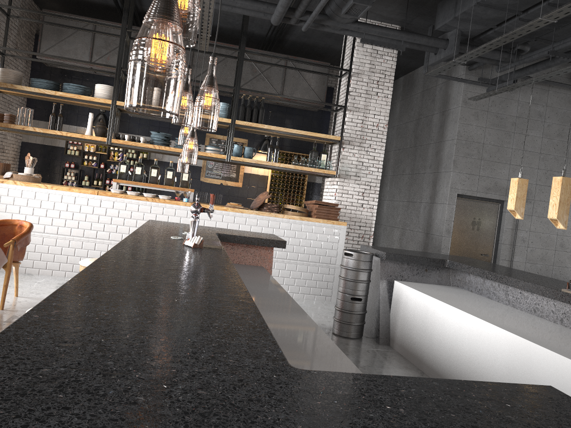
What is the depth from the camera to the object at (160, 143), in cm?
823.0
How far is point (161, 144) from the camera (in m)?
8.21
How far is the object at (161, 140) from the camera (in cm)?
822.7
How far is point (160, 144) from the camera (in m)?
8.20
